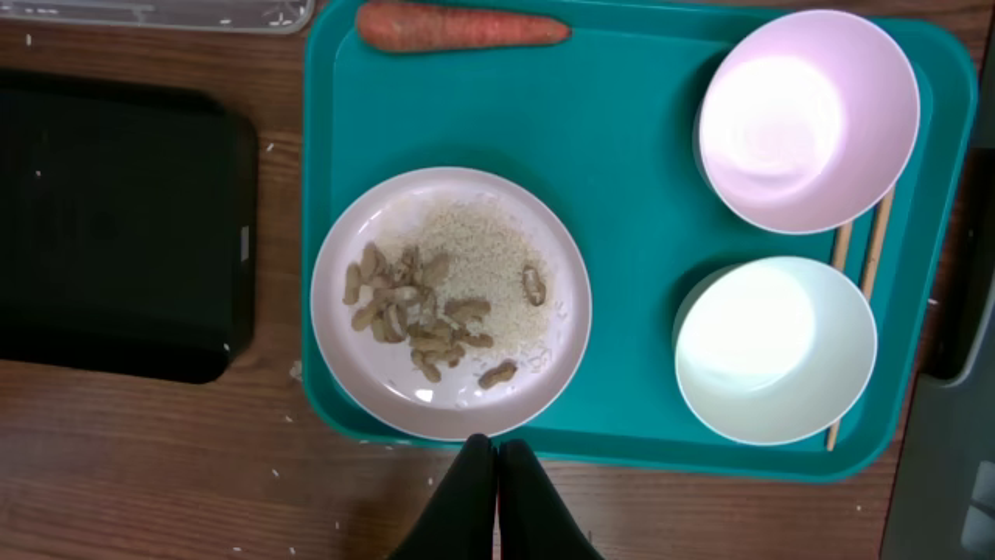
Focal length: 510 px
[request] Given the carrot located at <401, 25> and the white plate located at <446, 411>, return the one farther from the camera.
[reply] the white plate
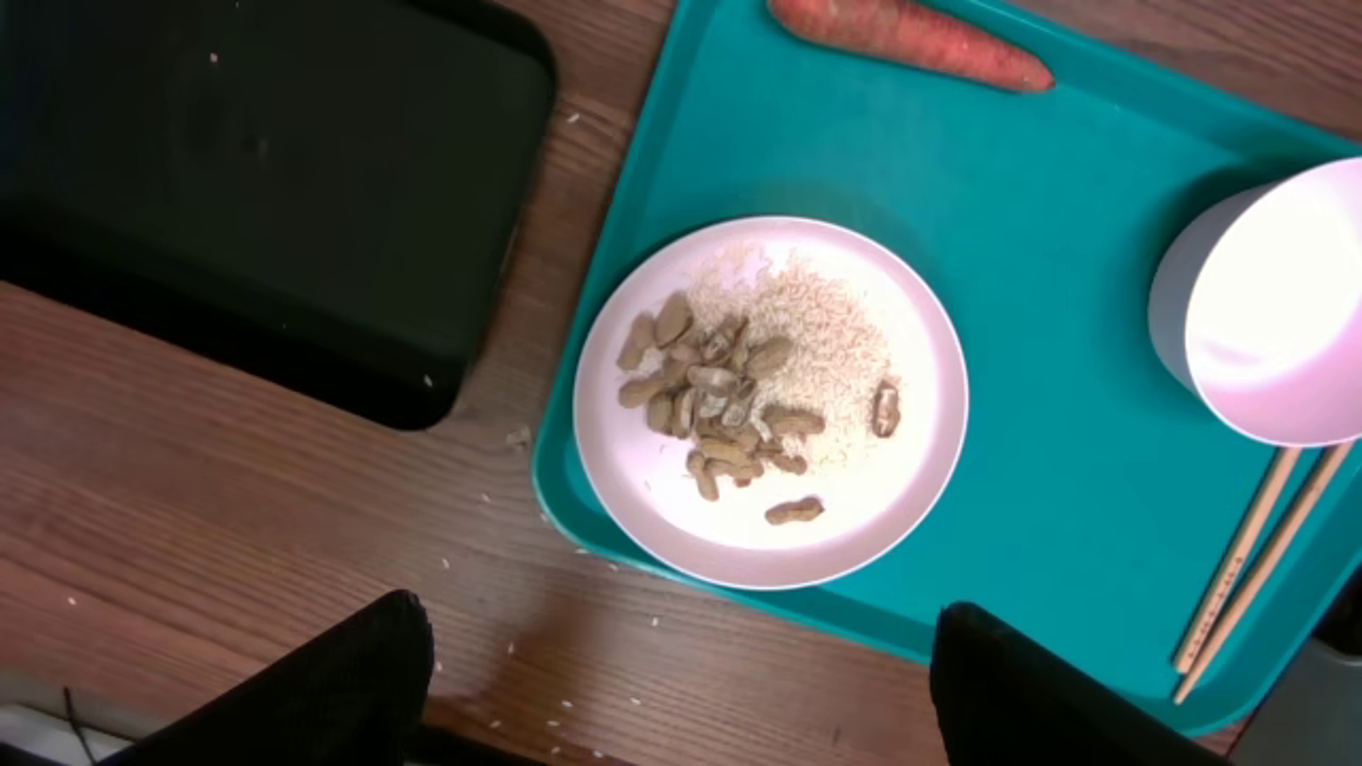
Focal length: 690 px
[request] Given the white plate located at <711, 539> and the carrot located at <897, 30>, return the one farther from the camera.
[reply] the white plate
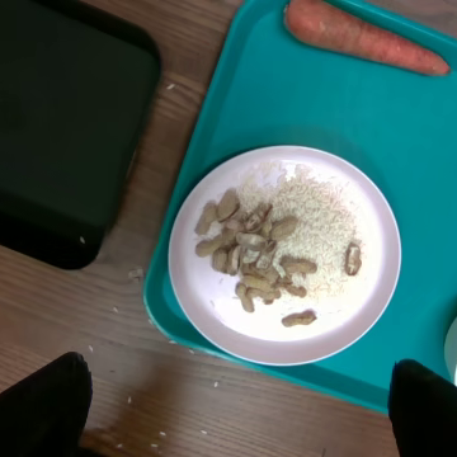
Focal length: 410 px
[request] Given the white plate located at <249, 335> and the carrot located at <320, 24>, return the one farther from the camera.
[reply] the white plate
